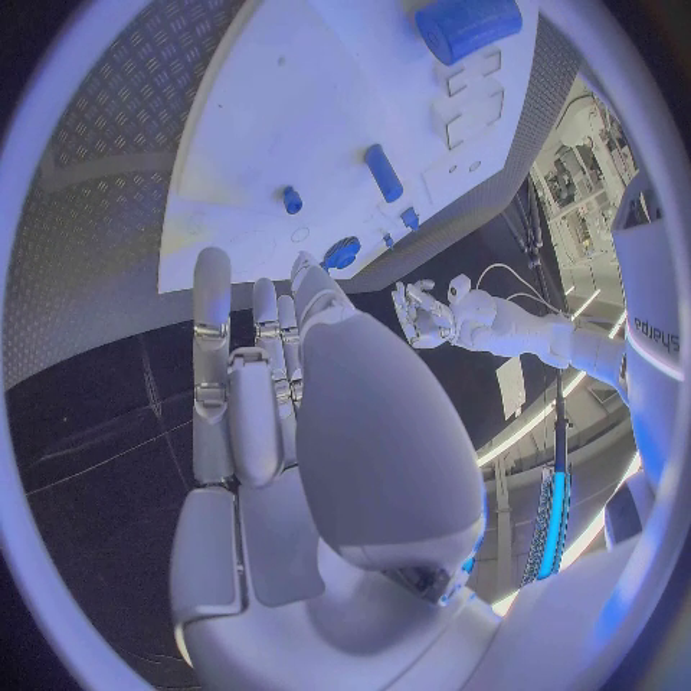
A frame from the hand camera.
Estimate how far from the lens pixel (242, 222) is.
15.0 cm

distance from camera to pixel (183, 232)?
11.8 cm

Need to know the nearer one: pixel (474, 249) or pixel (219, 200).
pixel (219, 200)

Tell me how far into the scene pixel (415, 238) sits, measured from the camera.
42.4 cm

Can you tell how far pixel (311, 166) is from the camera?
13.3 cm

